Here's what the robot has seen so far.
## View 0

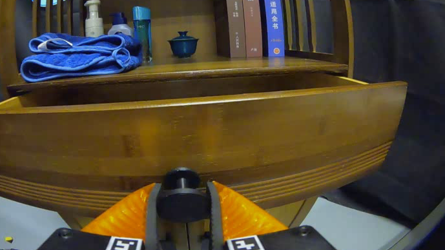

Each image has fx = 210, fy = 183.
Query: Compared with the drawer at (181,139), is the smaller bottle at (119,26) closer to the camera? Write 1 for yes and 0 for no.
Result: 0
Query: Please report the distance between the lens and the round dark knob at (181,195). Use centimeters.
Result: Roughly 11.6 cm.
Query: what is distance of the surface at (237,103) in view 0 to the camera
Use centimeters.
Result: Roughly 13.9 cm from the viewpoint.
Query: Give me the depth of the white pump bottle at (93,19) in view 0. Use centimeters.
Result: 34.4 cm, roughly.
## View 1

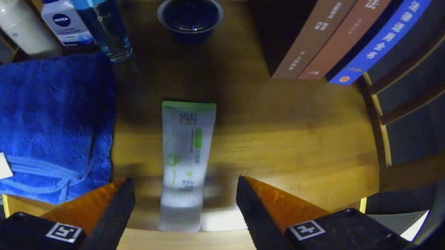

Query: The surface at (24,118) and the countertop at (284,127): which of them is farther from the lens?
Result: That would be the countertop at (284,127).
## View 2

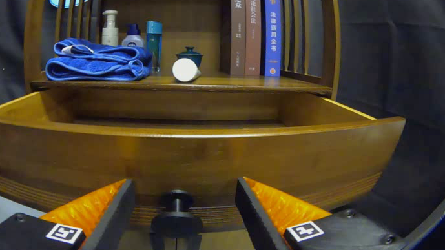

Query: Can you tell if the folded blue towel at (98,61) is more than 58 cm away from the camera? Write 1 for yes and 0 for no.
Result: 0
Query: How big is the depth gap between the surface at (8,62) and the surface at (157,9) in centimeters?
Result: Just about 12.0 cm.
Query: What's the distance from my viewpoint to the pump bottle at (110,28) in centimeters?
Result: About 41.1 cm.
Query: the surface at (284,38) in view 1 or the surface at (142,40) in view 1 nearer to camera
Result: The surface at (284,38) in view 1 is closer to the camera.
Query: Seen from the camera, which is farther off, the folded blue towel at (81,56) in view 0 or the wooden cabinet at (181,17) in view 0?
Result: The wooden cabinet is further away.
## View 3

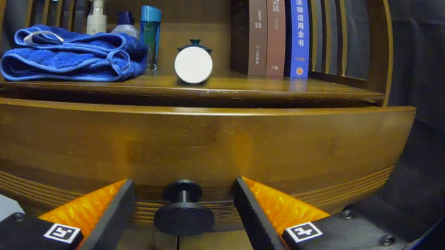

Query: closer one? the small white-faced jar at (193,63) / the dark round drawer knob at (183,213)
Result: The dark round drawer knob is in front.
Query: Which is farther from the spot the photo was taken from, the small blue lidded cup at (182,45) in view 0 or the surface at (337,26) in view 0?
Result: That's the small blue lidded cup at (182,45) in view 0.
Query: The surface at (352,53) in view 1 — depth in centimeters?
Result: 18.9 cm from the camera.
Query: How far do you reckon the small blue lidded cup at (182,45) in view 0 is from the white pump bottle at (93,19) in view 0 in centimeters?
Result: Close to 22.1 cm.
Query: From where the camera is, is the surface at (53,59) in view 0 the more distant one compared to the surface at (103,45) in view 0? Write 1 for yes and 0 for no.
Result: 0
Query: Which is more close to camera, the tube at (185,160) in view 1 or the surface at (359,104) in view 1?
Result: It's the tube at (185,160) in view 1.
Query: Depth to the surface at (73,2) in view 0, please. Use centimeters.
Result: About 37.1 cm from the camera.
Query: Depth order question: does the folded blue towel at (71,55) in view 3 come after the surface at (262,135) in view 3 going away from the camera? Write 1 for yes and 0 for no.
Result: 1
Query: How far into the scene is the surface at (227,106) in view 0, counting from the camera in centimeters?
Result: Approximately 13.8 cm.
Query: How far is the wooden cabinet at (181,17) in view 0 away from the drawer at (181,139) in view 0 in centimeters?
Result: It comes to 50.2 cm.
